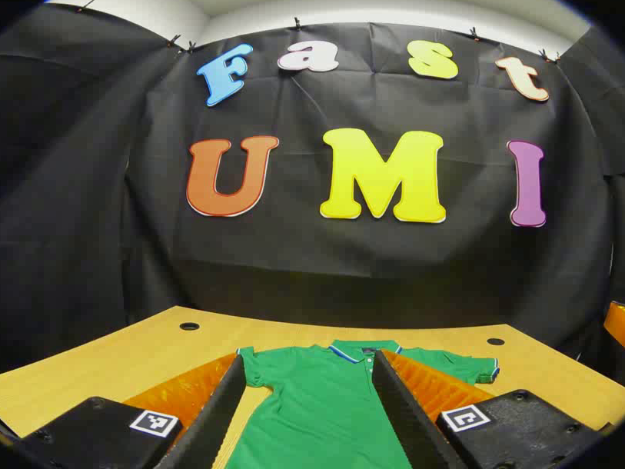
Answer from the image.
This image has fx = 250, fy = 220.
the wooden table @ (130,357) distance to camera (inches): 12.8
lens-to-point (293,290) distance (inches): 25.9
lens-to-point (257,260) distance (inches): 25.9
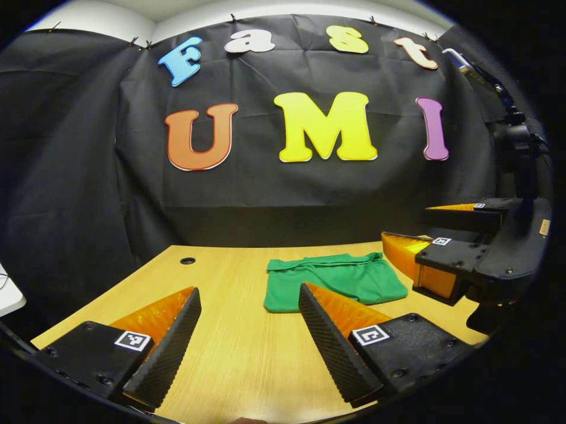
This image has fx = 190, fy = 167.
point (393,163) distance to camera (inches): 24.8
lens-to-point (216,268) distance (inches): 21.5
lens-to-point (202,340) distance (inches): 9.7
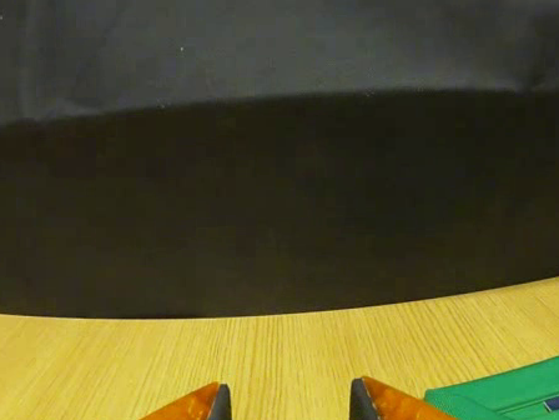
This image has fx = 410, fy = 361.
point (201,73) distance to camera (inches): 8.0
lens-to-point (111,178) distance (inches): 9.0
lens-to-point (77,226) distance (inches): 9.8
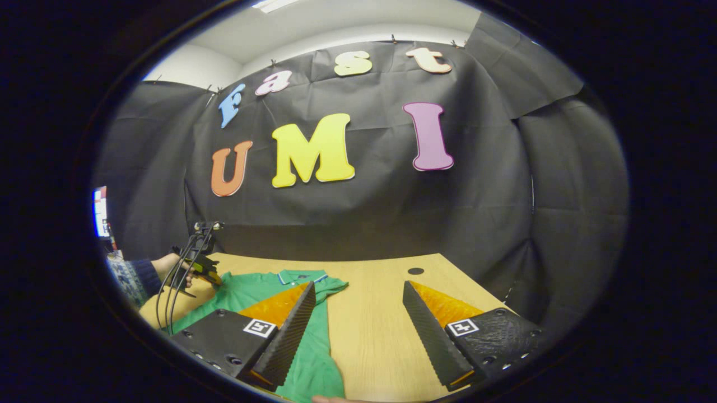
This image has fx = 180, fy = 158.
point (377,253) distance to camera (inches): 26.3
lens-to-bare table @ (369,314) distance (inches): 13.0
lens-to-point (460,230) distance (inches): 23.1
